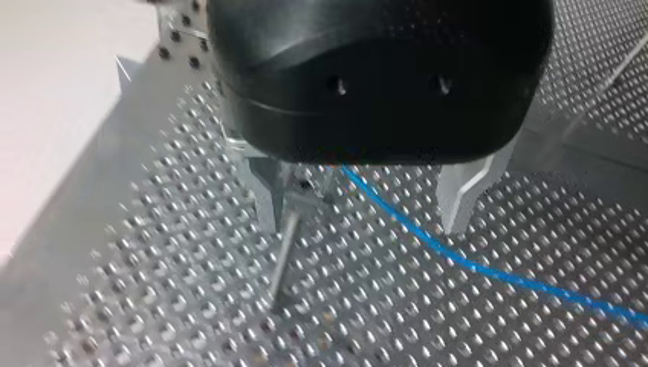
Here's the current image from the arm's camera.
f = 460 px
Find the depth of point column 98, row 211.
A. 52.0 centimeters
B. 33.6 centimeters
B
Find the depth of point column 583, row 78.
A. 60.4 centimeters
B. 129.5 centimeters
A
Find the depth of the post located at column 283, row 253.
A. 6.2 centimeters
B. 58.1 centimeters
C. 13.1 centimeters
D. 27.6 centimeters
D
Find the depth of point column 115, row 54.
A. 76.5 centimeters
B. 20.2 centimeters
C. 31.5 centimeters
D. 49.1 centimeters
D
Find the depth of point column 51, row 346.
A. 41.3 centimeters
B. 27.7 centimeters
B
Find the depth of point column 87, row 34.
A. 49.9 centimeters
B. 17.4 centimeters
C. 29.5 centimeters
A
